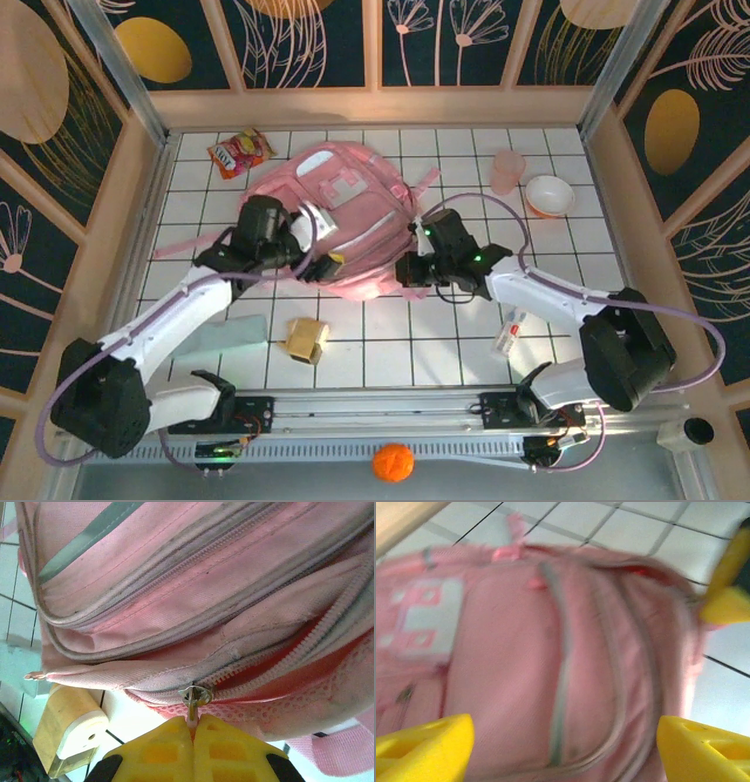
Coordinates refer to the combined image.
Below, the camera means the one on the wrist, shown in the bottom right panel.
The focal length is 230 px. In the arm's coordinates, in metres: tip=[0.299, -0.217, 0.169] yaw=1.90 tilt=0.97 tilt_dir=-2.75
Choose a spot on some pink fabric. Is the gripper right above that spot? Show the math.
Pink fabric: at (552, 648)
Going straight down, the gripper lands at: (577, 748)
Gap right in the picture ≈ -0.021 m
Gap up in the picture ≈ 0.089 m
Picture right, in the arm's axes = (cos(yaw), sin(yaw)) = (cos(1.90), sin(1.90)) = (-0.323, 0.946)
Picture up, in the arm's axes = (-sin(yaw), cos(yaw)) = (-0.946, -0.323)
Move = gap right × picture right + gap up × picture up = -0.021 × (-0.323, 0.946) + 0.089 × (-0.946, -0.323) = (-0.077, -0.049) m
New position = tip + move = (0.299, -0.217) + (-0.077, -0.049) = (0.222, -0.266) m
Distance to move = √((-0.077)² + (-0.049)²) = 0.091 m
Lined up (within 0.02 m)? 0.091 ≥ 0.02, so no
